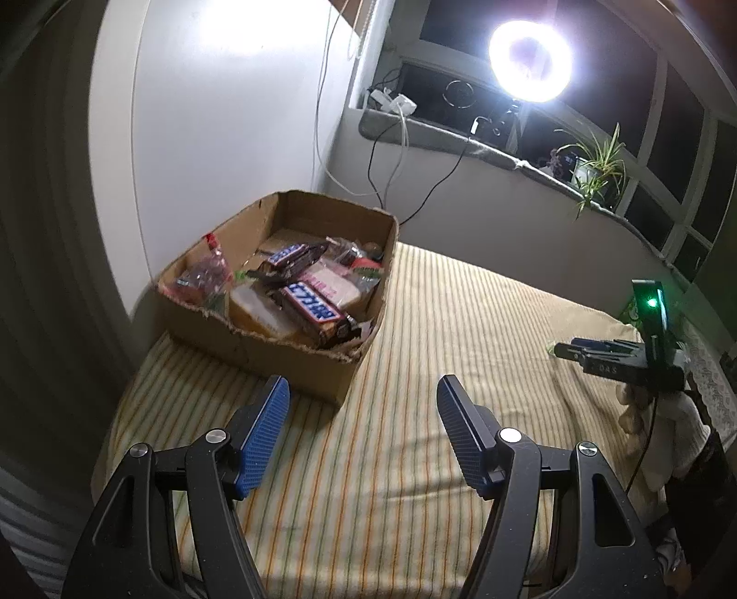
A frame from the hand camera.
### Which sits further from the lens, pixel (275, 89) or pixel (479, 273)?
pixel (479, 273)

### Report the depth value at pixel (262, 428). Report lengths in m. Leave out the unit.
0.083

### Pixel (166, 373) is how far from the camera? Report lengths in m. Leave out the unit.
0.182

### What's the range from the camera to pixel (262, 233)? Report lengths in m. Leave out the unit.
0.345

